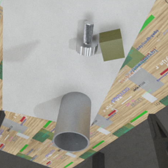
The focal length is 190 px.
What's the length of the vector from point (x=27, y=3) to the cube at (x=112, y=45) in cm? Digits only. 15.4
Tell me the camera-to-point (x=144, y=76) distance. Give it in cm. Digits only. 39.1
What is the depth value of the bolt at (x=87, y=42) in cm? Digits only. 31.8
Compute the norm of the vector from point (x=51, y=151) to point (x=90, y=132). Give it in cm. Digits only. 16.7
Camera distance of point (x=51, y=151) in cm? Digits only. 61.0
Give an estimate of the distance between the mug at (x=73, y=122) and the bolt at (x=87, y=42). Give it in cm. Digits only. 15.4
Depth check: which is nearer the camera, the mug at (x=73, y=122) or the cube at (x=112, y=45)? cube
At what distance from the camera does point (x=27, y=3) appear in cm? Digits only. 30.9
